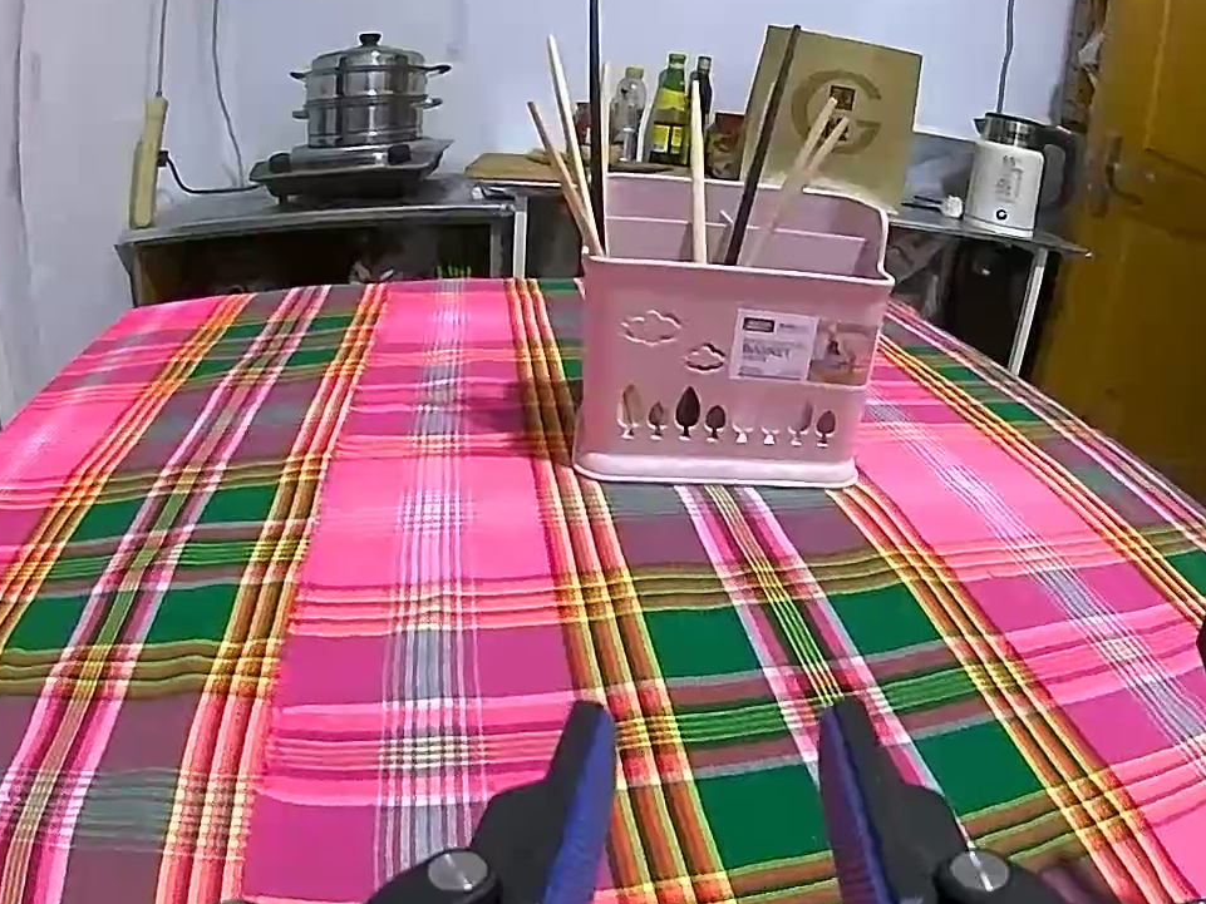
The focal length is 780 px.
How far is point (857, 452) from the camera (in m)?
0.44
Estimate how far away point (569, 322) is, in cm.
58.6
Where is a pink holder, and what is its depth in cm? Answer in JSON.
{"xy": [720, 373], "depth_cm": 35.9}
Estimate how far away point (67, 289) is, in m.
0.86
